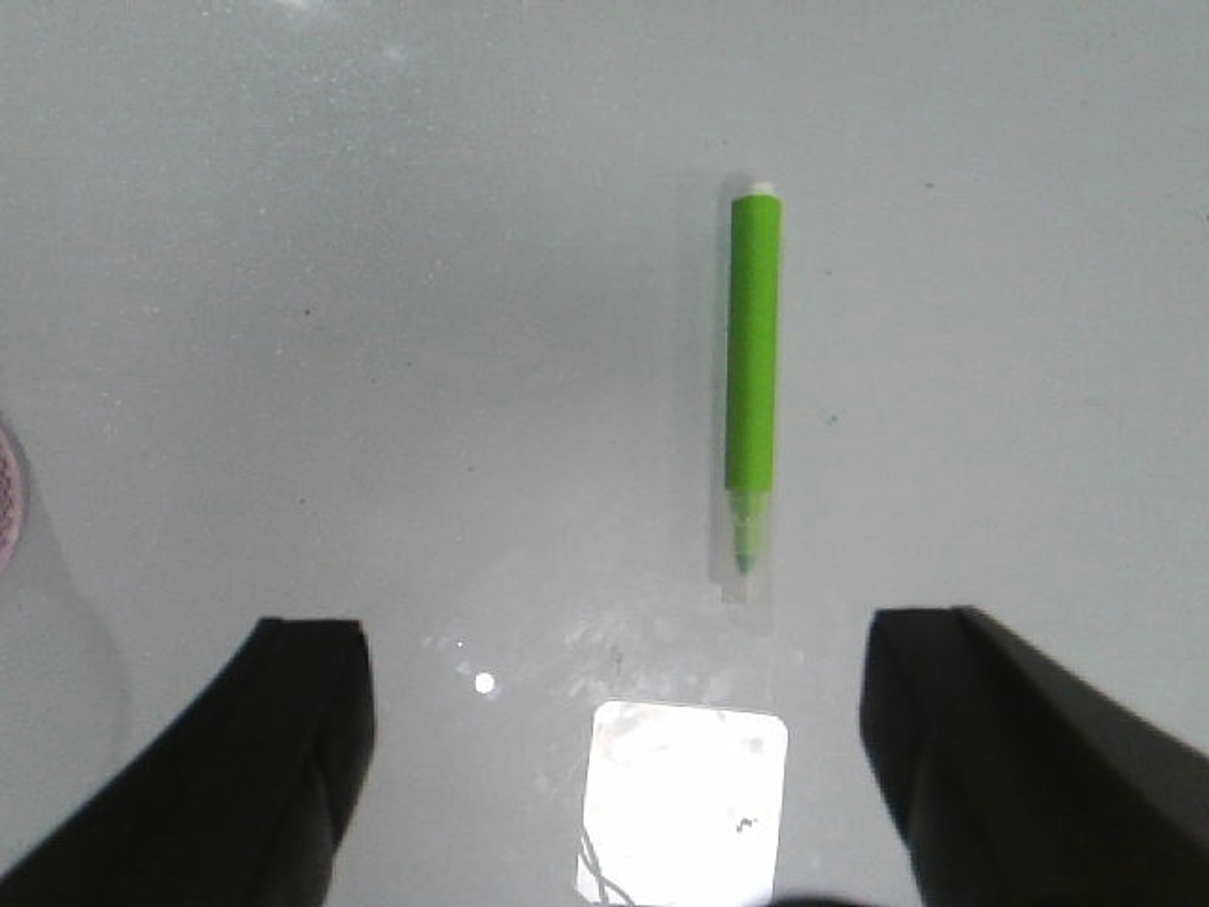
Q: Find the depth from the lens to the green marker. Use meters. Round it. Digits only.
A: 0.29
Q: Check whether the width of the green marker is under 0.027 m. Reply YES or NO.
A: YES.
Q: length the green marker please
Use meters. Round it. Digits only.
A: 0.12
